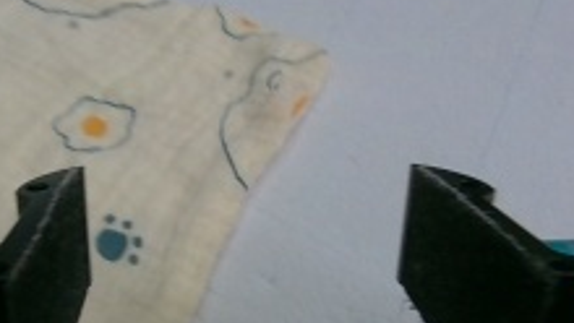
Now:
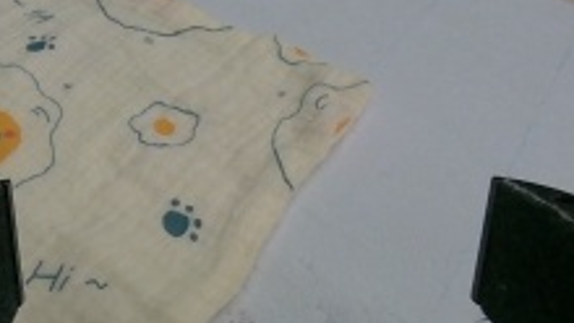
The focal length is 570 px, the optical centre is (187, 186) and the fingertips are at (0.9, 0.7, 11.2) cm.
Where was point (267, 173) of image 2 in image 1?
[216, 171]
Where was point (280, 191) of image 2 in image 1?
[232, 192]
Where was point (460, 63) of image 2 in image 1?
[427, 20]
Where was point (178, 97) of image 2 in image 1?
[110, 90]
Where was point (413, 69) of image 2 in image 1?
[375, 31]
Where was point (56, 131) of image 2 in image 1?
out of view
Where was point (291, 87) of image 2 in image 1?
[238, 65]
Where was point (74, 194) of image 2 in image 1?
out of view
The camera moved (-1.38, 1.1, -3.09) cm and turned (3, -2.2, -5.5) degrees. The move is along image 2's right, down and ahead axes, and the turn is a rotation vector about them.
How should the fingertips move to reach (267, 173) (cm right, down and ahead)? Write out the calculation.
In image 1: (216, 171)
Lens distortion: small
Without the rotation = (216, 171) rotated by (-3, 2.2, 5.5) degrees = (238, 205)
Disparity in y = 205 - 173 = 32 px
Pixels from centre = 205 - 186 = 19 px
Depth = (focal length × move down - pixels from centre × move ahead) / disparity = (570 × 1.1 - 19 × (-3.09)) / 32 = (627 - (-58.71)) / 32 = 685.71 / 32 = 21.4 cm
Right of the camera = (x - centre x) × depth / focal length = (267 - 187) × 21.4 / 570 = 3.0 cm
Down from the camera = (y - centre y) × depth / focal length = (173 - 186) × 21.4 / 570 = -0.5 cm
From the fingertips = (right, down, depth) - fingertips = (3.0, -0.5, 21.4) - (0.9, 0.7, 11.2) = (2.1, -1.2, 10.2) cm
Would closing now pinch that exact spot? no
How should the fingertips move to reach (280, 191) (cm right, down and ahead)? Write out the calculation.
In image 1: (232, 192)
Lens distortion: small
Without the rotation = (232, 192) rotated by (-3, 2.2, 5.5) degrees = (252, 227)
Disparity in y = 227 - 191 = 36 px
Pixels from centre = 227 - 186 = 41 px
Depth = (focal length × move down - pixels from centre × move ahead) / disparity = (570 × 1.1 - 41 × (-3.09)) / 36 = (627 - (-126.69)) / 36 = 753.69 / 36 = 20.9 cm
Right of the camera = (x - centre x) × depth / focal length = (280 - 187) × 20.9 / 570 = 3.4 cm
Down from the camera = (y - centre y) × depth / focal length = (191 - 186) × 20.9 / 570 = 0.2 cm
From the fingertips = (right, down, depth) - fingertips = (3.4, 0.2, 20.9) - (0.9, 0.7, 11.2) = (2.5, -0.5, 9.7) cm
Would closing now pinch that exact spot? no
